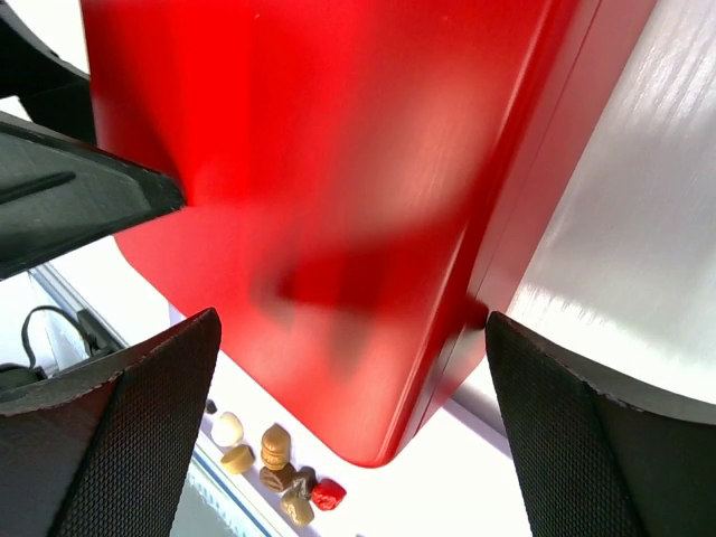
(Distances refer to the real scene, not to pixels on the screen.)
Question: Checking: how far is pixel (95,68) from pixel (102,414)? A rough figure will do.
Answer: Around 16 centimetres.

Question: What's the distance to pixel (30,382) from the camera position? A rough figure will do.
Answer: The camera is 43 centimetres from pixel (30,382).

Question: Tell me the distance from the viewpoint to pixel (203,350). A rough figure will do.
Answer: Estimated at 13 centimetres.

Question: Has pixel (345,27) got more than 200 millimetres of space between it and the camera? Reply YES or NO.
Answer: NO

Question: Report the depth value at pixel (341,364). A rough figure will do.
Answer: Roughly 13 centimetres.

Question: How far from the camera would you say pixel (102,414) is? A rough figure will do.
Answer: I'd say 8 centimetres.

